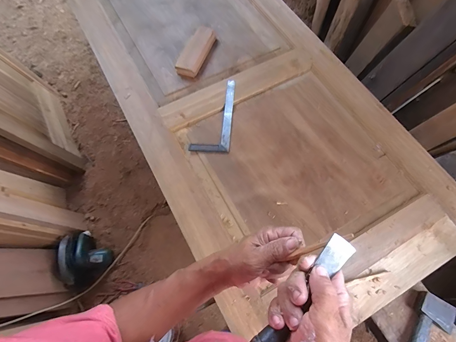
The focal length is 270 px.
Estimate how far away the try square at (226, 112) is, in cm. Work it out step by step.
Opposite edges: (234, 80), (190, 152)
True size ~ 29.2 cm
Size in the image = sqrt((234 - 190)**2 + (152 - 80)**2) = 84 px
Distance = focal length * true size / size in the image = 270 * 29.2 / 84 = 93.9 cm
